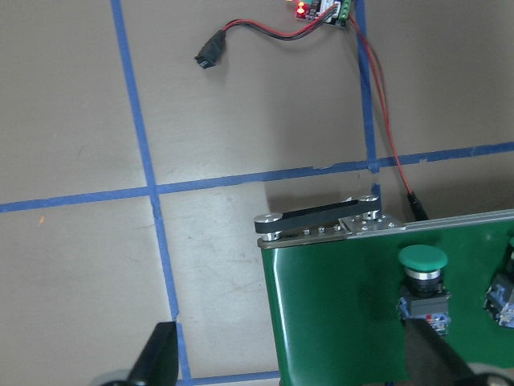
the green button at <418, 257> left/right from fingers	12.4 centimetres to the right
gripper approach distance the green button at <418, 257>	16.1 centimetres
